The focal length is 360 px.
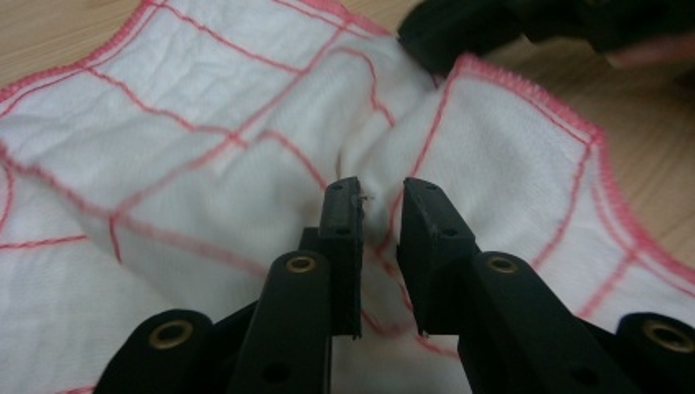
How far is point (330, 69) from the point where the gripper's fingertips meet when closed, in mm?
55

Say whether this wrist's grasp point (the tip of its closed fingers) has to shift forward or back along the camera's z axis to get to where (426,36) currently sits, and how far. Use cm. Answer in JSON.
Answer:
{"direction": "forward", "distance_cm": 2.1}

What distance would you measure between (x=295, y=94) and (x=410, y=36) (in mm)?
50

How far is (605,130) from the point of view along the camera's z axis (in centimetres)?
14.7

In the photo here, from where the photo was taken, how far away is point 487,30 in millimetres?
127

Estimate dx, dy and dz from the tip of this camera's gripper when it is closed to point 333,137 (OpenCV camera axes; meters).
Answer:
(-0.014, -0.021, 0.002)

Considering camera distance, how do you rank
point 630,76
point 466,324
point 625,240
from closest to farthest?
point 466,324 → point 625,240 → point 630,76

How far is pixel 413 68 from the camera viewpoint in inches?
5.39

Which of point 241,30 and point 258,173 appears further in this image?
point 241,30

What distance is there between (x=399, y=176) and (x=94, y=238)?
94 millimetres

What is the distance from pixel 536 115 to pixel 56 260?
15.7cm

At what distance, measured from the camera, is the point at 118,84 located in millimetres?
149

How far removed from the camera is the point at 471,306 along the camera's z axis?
0.067 m

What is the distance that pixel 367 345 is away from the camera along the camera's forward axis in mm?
89

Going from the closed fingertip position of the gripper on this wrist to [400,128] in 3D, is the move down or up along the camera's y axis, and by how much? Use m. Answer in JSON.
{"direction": "up", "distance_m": 0.023}

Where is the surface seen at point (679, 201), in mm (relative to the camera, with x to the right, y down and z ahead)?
(127, 1, 135)

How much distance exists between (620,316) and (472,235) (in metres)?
0.084

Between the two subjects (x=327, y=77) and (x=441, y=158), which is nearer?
(x=441, y=158)

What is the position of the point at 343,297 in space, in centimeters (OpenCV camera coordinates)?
(-0.1, 2.1, 7.4)

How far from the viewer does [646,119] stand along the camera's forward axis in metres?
0.150

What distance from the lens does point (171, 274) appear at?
0.095 meters

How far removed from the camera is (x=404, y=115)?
0.381 feet

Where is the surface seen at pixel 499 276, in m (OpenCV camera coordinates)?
(0.028, 0.015, 0.065)

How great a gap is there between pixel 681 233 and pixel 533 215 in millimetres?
78

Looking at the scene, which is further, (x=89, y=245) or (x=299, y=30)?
(x=299, y=30)

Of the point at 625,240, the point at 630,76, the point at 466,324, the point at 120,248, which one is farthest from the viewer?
the point at 630,76
